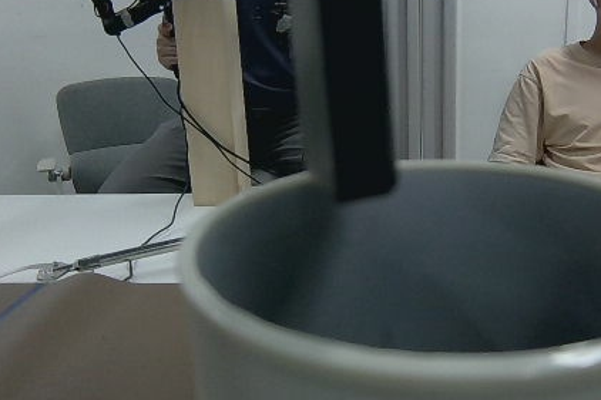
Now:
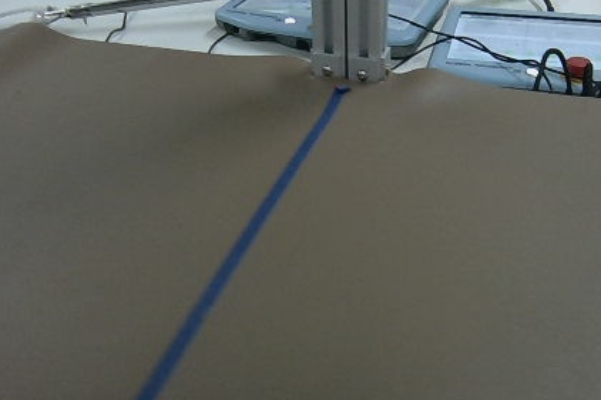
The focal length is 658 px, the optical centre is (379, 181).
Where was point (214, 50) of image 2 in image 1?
hidden
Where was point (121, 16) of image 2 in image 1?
[127, 265]
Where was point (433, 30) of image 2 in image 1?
hidden
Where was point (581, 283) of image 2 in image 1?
out of view
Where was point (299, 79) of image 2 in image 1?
hidden
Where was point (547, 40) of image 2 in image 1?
hidden
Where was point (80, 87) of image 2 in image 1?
[169, 326]
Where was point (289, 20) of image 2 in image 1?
hidden
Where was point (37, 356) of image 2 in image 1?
out of view
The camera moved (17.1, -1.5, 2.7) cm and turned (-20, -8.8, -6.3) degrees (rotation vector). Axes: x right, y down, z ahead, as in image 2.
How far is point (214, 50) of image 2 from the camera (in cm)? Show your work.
Same point in image 1: hidden, so can't triangulate
Estimated depth ≈ 89.6 cm
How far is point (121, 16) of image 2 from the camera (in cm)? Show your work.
Same point in image 1: (127, 265)
Lens distortion: small
With the camera's turn undone = (127, 265) rotated by (20, 8.8, 6.3) degrees = (239, 11)
Parallax in x = 239 − 121 = 118 px
Pixels from centre = 239 − 379 = -140 px
Depth = (focal length × move right − pixels from centre × move ahead) / parallax = (658 × 17.1 − (-140) × 2.7) / 118 = (11251.8 − (-378)) / 118 = 11629.8 / 118 = 98.6 cm
